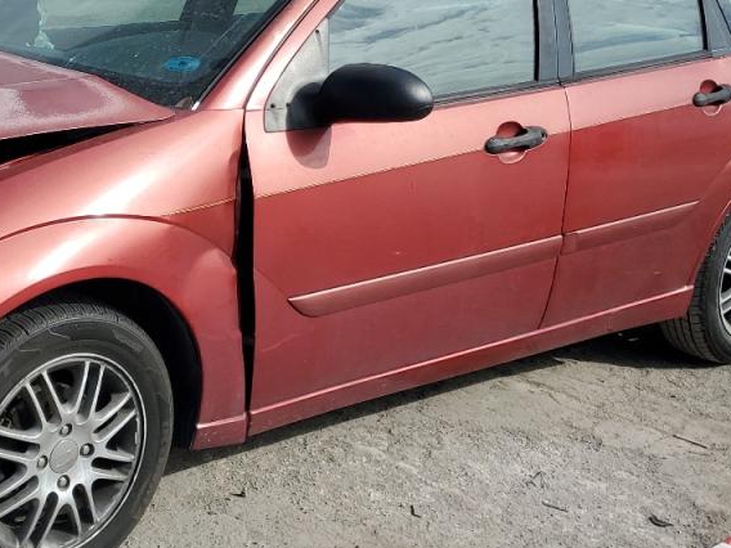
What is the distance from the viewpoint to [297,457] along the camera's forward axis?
409 cm

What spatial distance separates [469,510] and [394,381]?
0.42 metres

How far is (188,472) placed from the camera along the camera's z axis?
392cm

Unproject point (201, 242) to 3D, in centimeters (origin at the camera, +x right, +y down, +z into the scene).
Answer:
(-41, -8, 329)

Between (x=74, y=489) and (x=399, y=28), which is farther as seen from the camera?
(x=399, y=28)

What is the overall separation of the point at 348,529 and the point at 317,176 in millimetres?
971

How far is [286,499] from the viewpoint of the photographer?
12.5ft

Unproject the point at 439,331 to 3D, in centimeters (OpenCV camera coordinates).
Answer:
(21, 17, 399)

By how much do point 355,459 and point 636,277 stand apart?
1.21 metres

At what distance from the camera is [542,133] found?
4046mm

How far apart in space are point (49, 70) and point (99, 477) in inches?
45.3

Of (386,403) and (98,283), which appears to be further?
(386,403)

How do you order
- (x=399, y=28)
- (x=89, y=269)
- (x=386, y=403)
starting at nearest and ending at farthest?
(x=89, y=269), (x=399, y=28), (x=386, y=403)

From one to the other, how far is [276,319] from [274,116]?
53cm

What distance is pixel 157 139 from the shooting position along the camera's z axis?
3.22 meters

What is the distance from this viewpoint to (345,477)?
13.0 ft

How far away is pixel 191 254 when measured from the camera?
3271mm

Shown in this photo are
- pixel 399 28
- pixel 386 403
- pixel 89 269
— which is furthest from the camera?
pixel 386 403

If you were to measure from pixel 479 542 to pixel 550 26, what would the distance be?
62.6 inches

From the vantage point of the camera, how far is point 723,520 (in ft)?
13.1

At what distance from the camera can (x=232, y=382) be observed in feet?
11.4

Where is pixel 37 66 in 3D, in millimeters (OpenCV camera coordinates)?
(-914, -583, 3637)

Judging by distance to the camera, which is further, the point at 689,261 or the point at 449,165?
the point at 689,261
